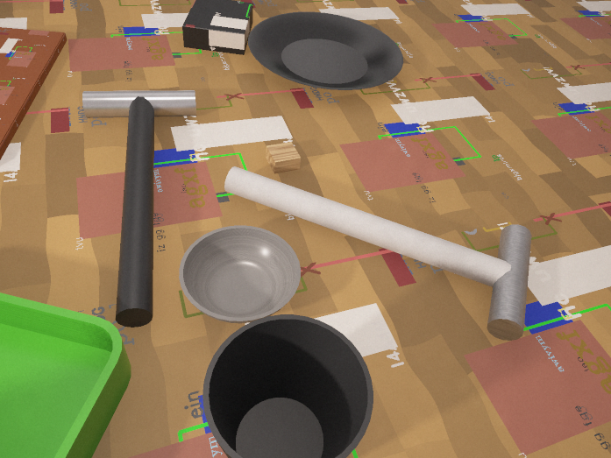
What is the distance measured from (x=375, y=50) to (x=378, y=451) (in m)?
0.53

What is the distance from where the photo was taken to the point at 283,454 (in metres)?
0.30

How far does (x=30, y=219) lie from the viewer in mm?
417

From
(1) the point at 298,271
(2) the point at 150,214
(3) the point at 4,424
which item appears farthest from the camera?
(2) the point at 150,214

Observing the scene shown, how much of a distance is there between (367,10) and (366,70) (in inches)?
7.83

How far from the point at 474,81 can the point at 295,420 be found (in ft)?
1.73

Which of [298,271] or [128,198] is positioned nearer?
[298,271]

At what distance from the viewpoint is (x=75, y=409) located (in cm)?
31.3

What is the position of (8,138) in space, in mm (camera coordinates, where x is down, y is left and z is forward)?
(-86, 283, 474)

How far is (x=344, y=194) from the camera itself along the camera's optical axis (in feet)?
1.57

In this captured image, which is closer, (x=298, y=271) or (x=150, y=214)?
(x=298, y=271)

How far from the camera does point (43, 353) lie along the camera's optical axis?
33.5 centimetres

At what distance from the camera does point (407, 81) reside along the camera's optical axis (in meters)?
0.64

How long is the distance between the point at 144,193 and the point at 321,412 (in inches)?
9.15

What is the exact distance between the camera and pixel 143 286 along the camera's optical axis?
1.165 feet

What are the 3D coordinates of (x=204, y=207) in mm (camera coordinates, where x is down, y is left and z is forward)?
(-20, 92, 447)

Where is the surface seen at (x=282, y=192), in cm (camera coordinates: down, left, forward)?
(-3.3, 2.0, 43.5)

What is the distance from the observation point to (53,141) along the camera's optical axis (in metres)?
0.49

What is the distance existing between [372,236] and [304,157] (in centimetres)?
13.5

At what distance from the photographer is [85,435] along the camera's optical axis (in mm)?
281

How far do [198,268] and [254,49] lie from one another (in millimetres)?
341

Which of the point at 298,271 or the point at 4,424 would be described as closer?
the point at 4,424

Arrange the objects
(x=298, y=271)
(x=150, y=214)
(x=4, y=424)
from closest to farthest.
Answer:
(x=4, y=424), (x=298, y=271), (x=150, y=214)
